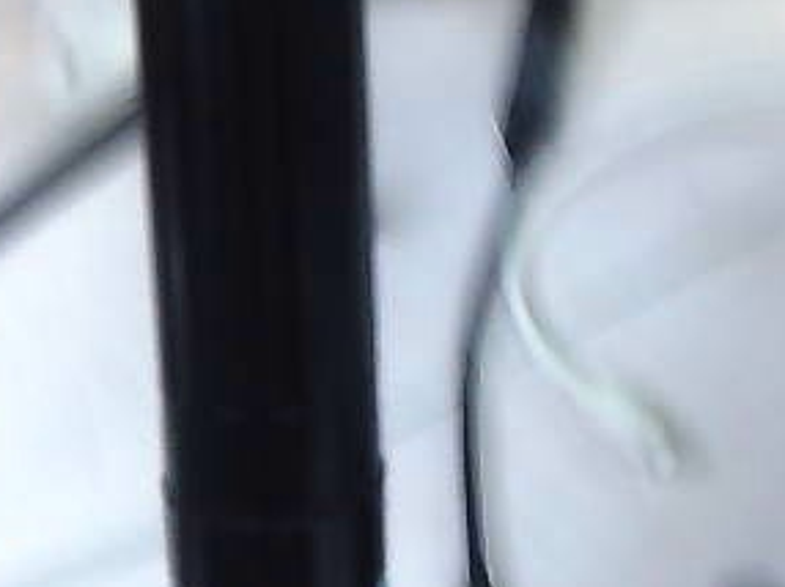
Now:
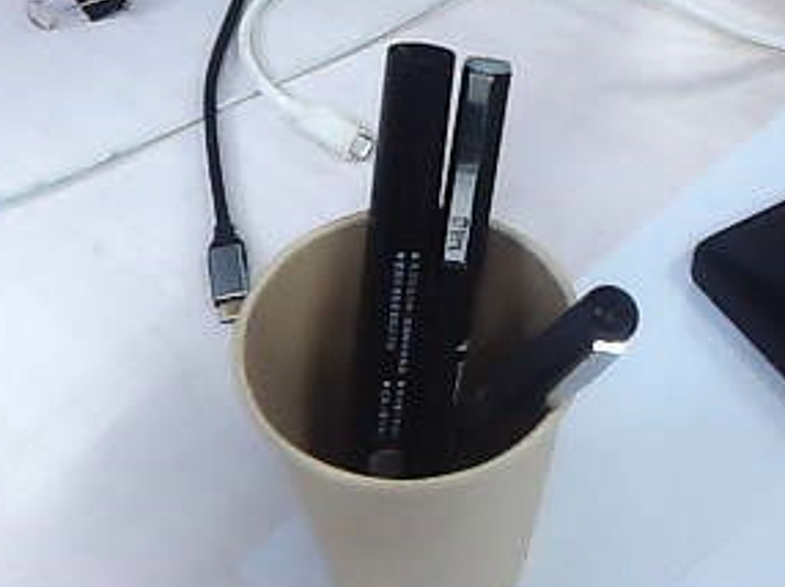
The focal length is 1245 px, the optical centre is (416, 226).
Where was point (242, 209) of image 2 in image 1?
[506, 547]
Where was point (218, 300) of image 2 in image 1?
out of view
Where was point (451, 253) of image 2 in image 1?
out of view
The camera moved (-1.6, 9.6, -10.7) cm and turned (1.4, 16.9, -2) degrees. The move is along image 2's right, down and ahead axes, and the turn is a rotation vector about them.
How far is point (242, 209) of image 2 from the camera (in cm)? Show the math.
Same point in image 1: (506, 547)
Lens distortion: small
With the camera's turn undone = (506, 547) rotated by (-1.4, -16.9, 2) degrees = (121, 585)
Parallax in y = 585 − 209 = 376 px
Pixels from centre = 585 − 226 = 359 px
Depth = (focal length × move down − pixels from centre × move ahead) / parallax = (1245 × 9.6 − 359 × (-10.7)) / 376 = (11952 − (-3841.3)) / 376 = 15793.3 / 376 = 42.0 cm
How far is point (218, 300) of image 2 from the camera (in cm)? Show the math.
Same point in image 1: out of view, so can't triangulate
Depth by eye ≈ 39.2 cm
